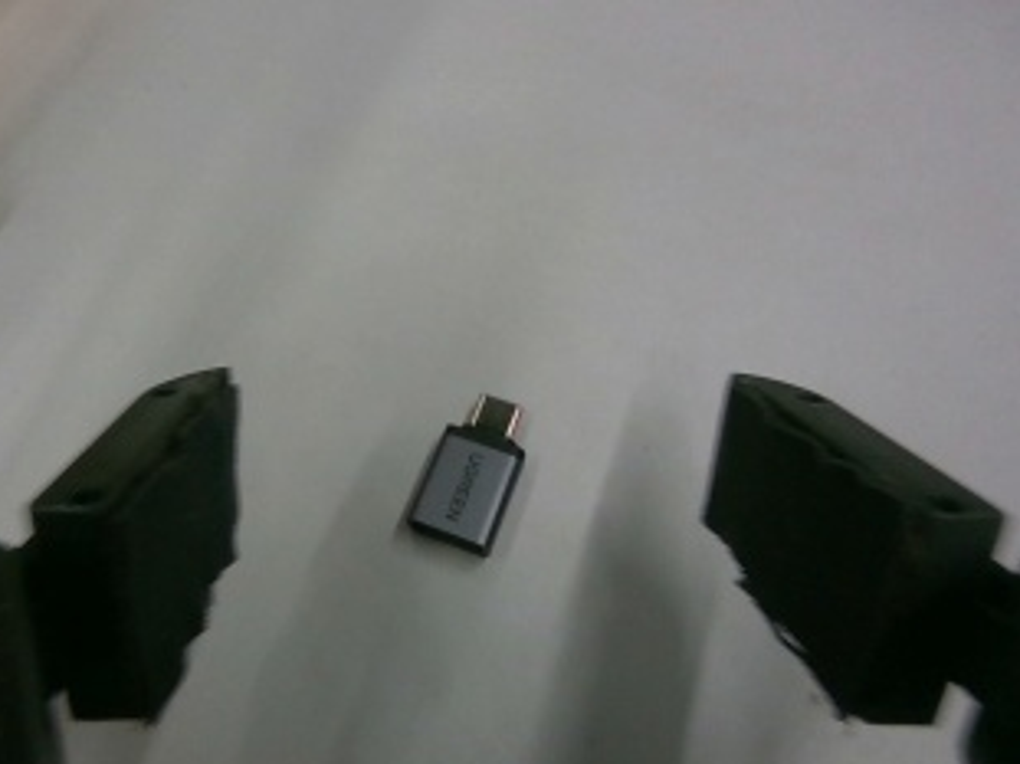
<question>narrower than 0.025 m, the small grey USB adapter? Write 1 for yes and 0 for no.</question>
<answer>1</answer>
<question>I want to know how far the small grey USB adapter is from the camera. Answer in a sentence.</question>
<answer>The camera's distance to the small grey USB adapter comes out to 0.119 m.</answer>
